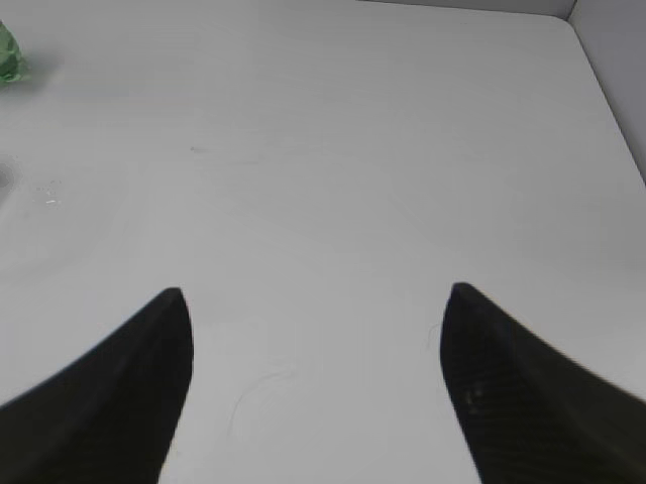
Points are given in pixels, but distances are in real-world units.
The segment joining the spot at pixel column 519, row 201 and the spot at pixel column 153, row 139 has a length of 12.9 inches.
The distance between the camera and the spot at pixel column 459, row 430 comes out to 12.1 inches.
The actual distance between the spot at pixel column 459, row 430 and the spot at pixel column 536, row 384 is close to 10.1 inches.
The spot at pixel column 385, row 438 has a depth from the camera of 11.9 inches.
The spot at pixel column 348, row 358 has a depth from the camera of 13.0 inches.
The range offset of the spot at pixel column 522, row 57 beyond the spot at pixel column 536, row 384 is 18.6 inches.
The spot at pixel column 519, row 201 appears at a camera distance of 16.6 inches.
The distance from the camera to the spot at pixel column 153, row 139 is 17.8 inches.
